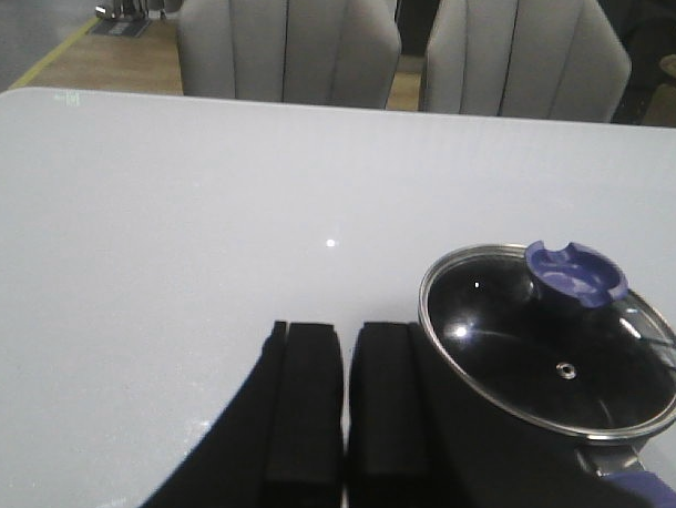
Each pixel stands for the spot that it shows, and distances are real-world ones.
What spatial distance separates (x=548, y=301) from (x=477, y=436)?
275 millimetres

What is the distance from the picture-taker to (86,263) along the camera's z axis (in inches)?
19.62

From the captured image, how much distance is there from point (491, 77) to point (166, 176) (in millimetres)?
862

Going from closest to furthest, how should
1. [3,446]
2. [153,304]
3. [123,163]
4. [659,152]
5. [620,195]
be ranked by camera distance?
[3,446], [153,304], [123,163], [620,195], [659,152]

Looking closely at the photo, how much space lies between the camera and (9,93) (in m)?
0.766

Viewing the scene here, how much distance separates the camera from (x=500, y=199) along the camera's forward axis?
26.55 inches

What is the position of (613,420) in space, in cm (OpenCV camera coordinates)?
(15.2, 9.2, 30.7)

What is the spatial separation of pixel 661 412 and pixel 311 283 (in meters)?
0.292

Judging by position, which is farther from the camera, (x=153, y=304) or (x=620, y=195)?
(x=620, y=195)

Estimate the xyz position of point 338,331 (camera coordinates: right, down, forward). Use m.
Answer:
(0.000, 0.065, 0.464)

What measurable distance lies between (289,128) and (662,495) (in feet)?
2.045

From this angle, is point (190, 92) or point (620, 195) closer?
point (620, 195)

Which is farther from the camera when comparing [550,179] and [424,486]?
[550,179]

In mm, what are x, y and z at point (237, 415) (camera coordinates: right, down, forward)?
(-16, 26, 89)

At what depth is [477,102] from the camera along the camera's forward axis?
4.076ft

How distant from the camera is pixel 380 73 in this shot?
3.672ft

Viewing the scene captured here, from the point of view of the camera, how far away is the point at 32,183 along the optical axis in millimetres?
591

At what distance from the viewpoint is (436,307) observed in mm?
373

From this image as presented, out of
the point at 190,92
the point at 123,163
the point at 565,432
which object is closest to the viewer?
the point at 565,432

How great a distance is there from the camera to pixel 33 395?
385mm

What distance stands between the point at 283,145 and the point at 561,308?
0.482 meters

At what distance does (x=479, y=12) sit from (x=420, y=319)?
100.4 centimetres

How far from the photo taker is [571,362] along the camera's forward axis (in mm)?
326
